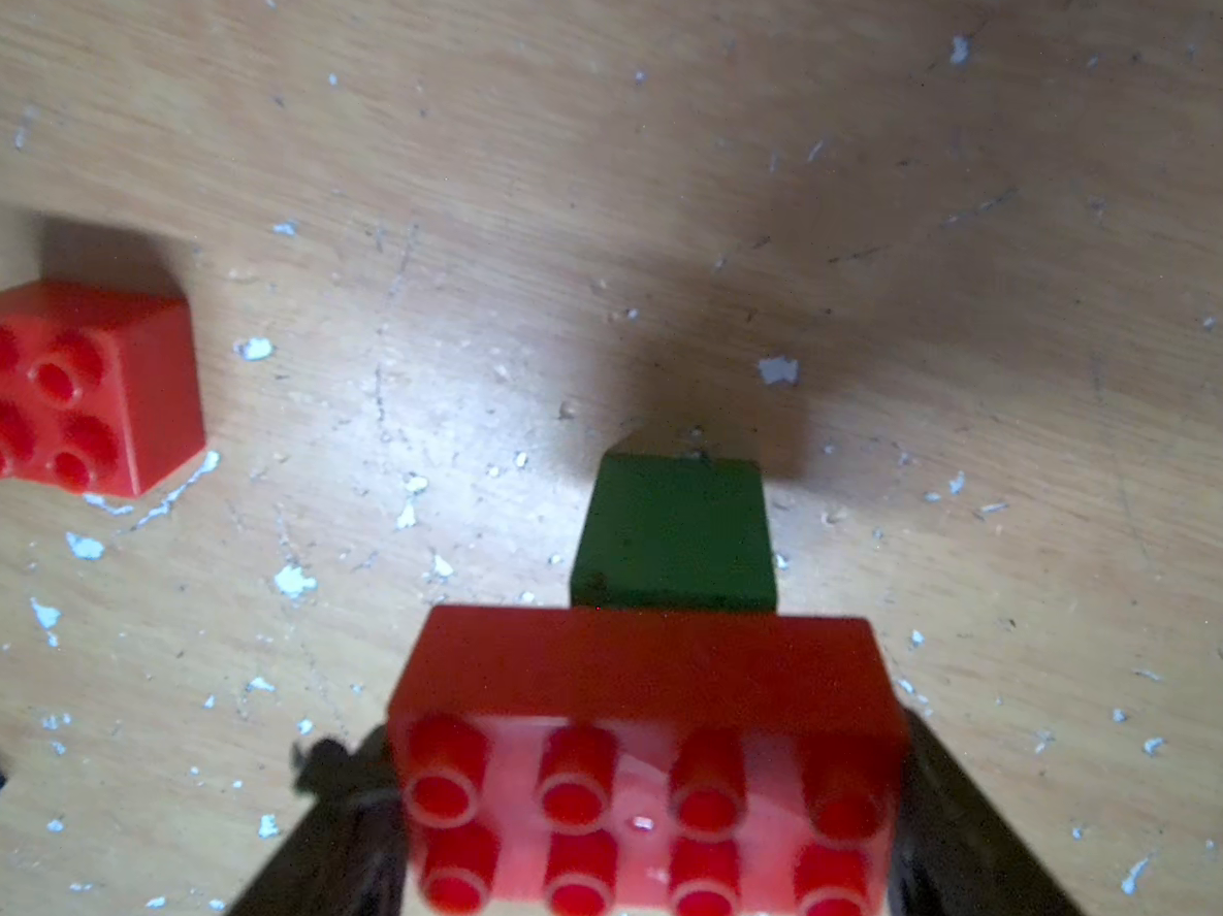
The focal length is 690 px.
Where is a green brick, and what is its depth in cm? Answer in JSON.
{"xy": [676, 534], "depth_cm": 11.3}
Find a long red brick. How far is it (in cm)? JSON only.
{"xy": [637, 680], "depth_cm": 8.3}
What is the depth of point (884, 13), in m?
0.108
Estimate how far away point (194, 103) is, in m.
0.123
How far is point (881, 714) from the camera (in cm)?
7.8
